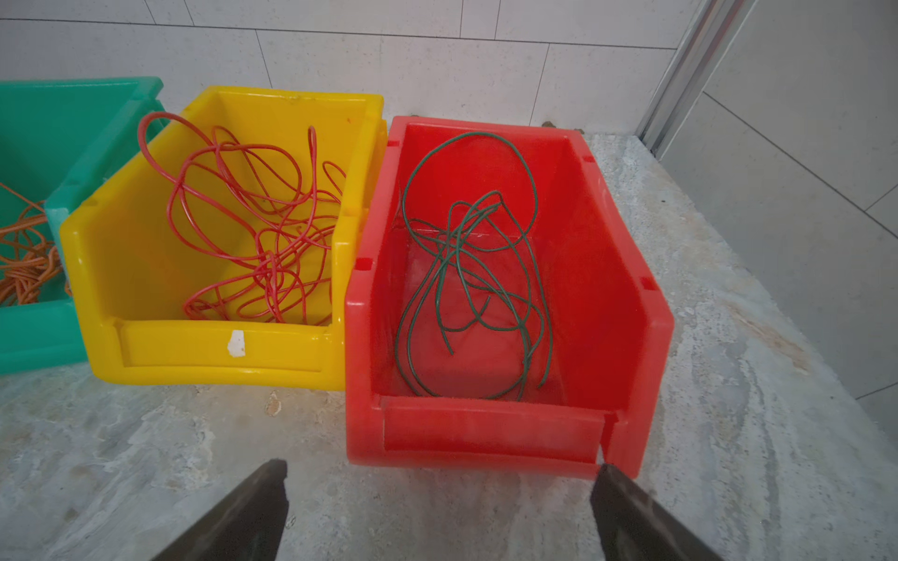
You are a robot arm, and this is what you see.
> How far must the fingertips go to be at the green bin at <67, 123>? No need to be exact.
approx. 33 centimetres
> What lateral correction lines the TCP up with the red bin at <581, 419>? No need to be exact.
6 centimetres right
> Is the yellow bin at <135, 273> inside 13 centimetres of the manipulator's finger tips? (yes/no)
no
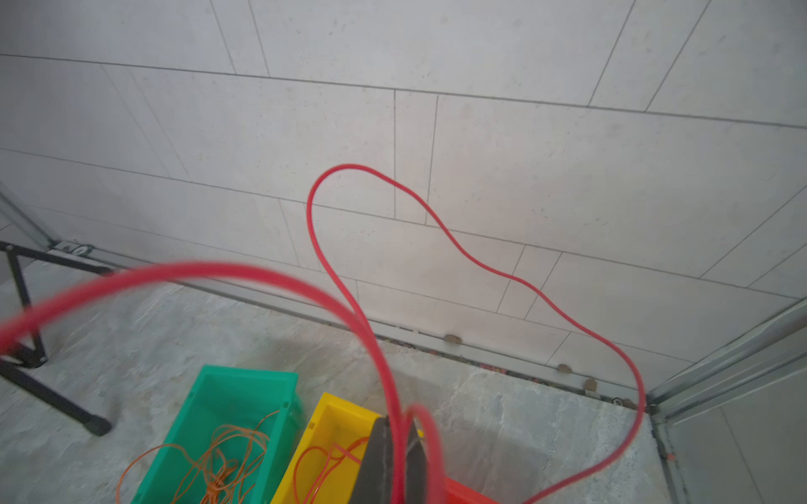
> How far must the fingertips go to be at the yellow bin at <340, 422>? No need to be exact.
approx. 29 centimetres
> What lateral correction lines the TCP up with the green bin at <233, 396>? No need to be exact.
21 centimetres left
